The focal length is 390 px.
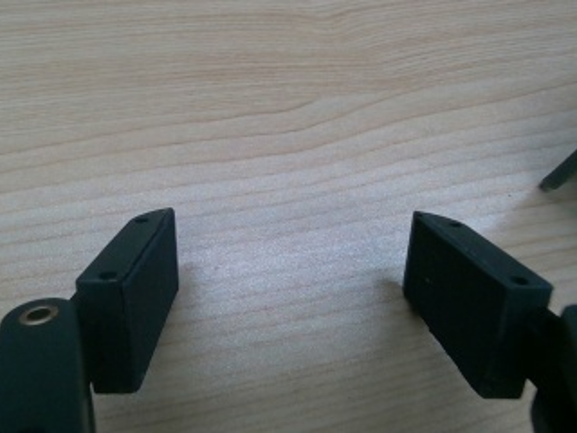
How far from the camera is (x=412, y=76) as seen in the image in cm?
15.4

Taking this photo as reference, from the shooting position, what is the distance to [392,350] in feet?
0.34

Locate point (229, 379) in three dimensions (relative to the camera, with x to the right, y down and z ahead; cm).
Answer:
(-1.5, 4.1, 9.6)

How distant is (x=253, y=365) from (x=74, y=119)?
103 millimetres

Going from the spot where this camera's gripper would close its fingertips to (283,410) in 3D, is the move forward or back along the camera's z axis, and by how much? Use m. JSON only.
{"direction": "back", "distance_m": 0.020}

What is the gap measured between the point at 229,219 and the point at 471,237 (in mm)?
65

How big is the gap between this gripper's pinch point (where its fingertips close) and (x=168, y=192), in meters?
0.04

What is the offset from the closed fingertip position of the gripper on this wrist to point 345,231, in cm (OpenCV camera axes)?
(1.7, -0.3, 0.5)

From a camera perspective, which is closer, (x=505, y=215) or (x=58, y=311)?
(x=58, y=311)

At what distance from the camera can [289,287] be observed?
10.9 cm

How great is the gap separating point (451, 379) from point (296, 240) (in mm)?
53

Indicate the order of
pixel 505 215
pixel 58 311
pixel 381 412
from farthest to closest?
pixel 505 215 > pixel 381 412 > pixel 58 311

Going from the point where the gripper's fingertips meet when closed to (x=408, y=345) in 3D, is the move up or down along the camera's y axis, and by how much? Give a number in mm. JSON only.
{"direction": "down", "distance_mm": 26}

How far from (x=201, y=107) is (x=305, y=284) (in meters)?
0.07

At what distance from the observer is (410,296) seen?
0.11m

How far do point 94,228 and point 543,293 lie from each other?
0.358 ft

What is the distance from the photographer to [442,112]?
0.478ft

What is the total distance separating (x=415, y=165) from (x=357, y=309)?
0.05m

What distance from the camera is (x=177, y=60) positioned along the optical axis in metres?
0.15

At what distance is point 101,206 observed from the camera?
11.6 cm

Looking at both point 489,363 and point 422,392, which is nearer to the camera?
point 489,363

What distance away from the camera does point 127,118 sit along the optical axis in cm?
13.4

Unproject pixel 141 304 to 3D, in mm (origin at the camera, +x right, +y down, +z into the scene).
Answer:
(-27, 16, 70)

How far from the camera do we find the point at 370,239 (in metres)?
0.12

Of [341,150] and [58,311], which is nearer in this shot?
[58,311]

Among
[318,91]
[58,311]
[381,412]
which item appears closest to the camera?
[58,311]

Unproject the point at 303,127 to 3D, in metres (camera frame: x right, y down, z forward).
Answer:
(0.005, -0.031, 0.138)
